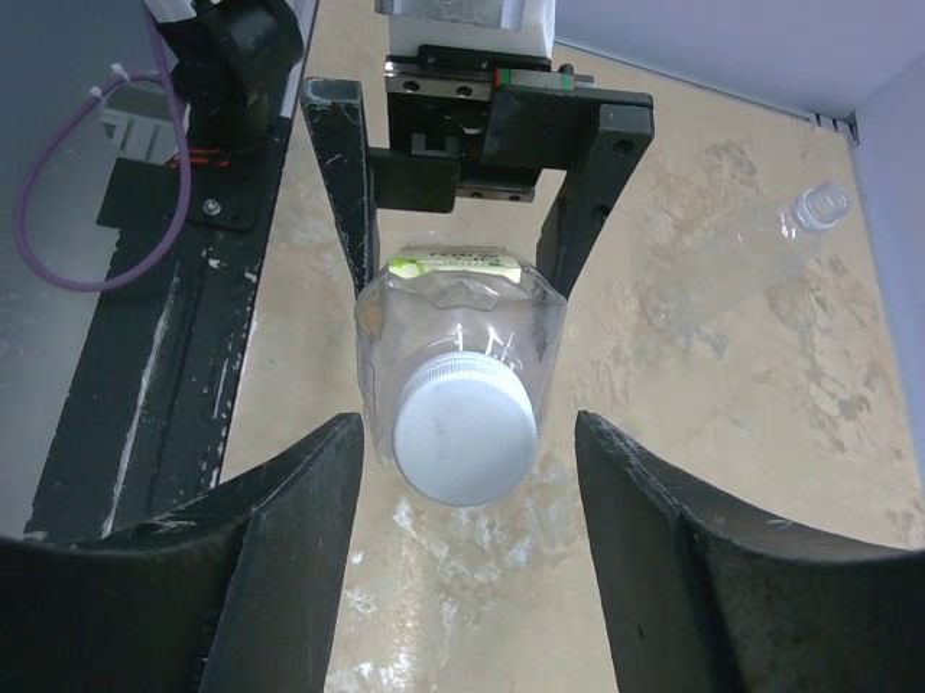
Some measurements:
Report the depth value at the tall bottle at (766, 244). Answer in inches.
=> 17.4 in
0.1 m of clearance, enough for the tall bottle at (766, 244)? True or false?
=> true
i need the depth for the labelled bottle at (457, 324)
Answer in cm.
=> 18.4 cm
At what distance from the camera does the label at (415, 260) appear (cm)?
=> 21.7 cm
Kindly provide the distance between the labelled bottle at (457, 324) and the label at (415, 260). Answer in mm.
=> 45 mm
